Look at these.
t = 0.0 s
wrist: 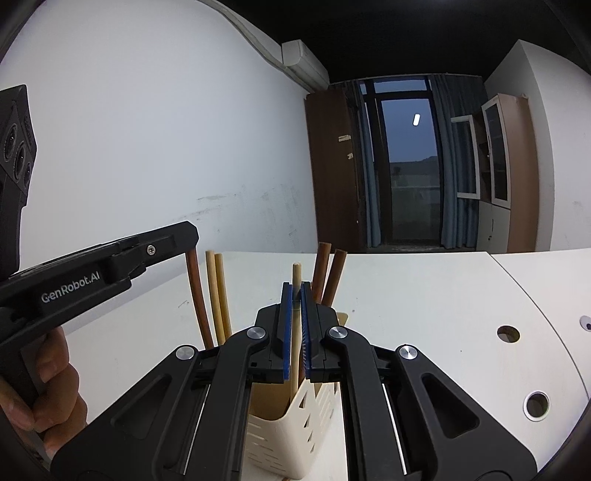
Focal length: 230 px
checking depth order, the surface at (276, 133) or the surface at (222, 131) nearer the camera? the surface at (222, 131)
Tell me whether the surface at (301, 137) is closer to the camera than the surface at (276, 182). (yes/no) no
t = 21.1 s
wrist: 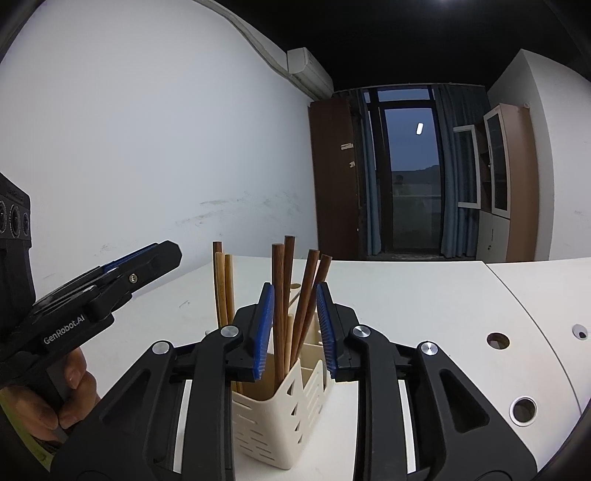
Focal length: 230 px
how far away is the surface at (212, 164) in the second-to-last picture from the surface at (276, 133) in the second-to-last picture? 0.74 m
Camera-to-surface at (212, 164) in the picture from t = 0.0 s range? 1.05 m
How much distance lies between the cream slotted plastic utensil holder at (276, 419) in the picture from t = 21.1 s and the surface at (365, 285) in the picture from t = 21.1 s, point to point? 0.59 m
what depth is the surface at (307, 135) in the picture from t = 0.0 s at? 2.13 m
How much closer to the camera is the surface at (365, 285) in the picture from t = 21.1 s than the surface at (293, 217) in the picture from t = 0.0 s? 1.14 m
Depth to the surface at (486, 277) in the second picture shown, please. 0.56 m
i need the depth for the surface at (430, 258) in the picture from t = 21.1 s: 2.49 m
